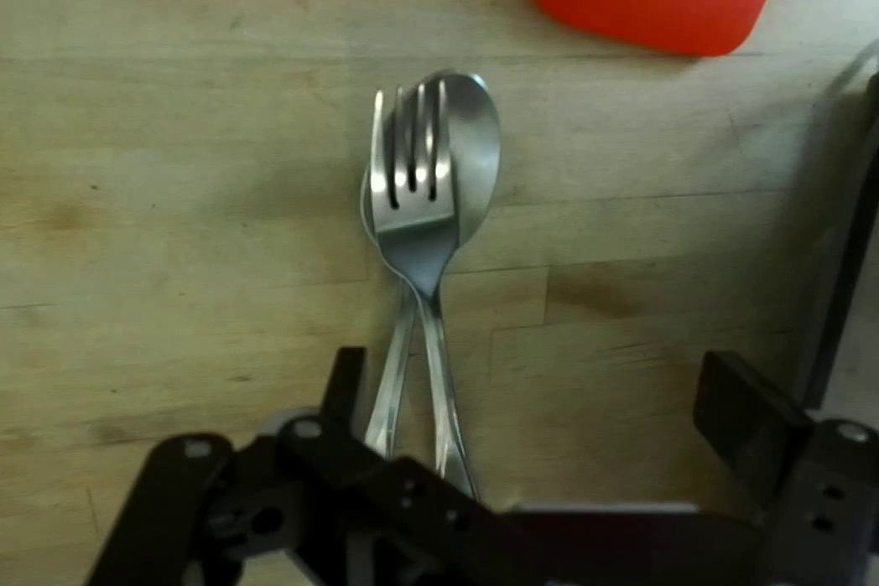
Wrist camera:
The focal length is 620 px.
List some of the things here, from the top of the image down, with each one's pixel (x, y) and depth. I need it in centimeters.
silver metal spoon: [473, 120], 17.7 cm
silver metal fork: [414, 218], 18.7 cm

